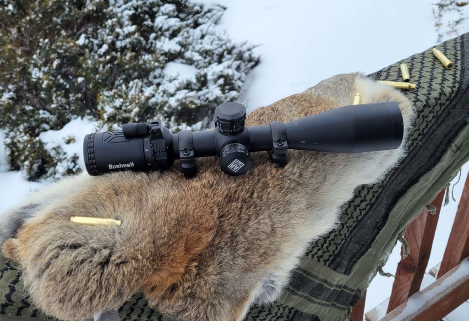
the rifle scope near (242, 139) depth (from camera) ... 0.536m.
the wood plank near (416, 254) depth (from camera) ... 0.804m.
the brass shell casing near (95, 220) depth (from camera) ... 0.486m.
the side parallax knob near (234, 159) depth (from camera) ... 0.513m.
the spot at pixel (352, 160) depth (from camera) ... 0.585m.
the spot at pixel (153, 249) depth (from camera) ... 0.483m.
